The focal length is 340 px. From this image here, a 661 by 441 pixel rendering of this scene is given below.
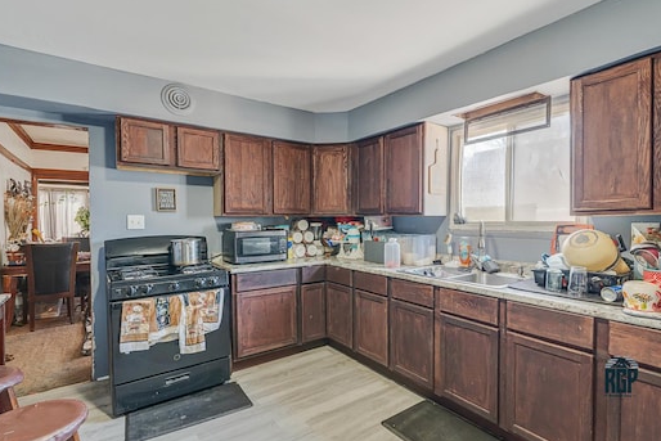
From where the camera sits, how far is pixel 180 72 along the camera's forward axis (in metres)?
2.81

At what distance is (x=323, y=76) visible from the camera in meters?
2.84

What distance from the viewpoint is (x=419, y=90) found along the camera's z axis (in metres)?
2.85

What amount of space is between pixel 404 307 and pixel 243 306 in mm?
1373

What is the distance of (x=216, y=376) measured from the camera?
8.96 feet

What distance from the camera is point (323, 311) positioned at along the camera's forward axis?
3.41 meters

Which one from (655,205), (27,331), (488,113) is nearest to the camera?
(655,205)

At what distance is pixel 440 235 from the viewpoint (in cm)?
313

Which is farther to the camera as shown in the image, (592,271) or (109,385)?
(109,385)

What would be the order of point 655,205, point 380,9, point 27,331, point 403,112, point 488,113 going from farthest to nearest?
point 27,331, point 403,112, point 488,113, point 380,9, point 655,205

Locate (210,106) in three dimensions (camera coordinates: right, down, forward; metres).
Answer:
(-1.05, -1.01, 3.14)

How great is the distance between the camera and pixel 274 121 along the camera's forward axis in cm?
348

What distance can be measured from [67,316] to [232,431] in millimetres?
3809

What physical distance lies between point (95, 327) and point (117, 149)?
58.0 inches

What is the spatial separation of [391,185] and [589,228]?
1618 millimetres

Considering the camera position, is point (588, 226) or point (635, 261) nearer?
point (635, 261)

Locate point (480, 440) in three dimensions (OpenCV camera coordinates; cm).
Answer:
(90, 131, 196)

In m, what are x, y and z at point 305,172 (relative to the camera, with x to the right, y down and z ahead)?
(-0.25, -0.51, 3.70)

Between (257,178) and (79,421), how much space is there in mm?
2457

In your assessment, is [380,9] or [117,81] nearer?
[380,9]

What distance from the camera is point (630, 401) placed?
4.64 feet

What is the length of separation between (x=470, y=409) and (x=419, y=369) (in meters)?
0.43

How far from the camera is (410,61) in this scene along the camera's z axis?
99.4 inches
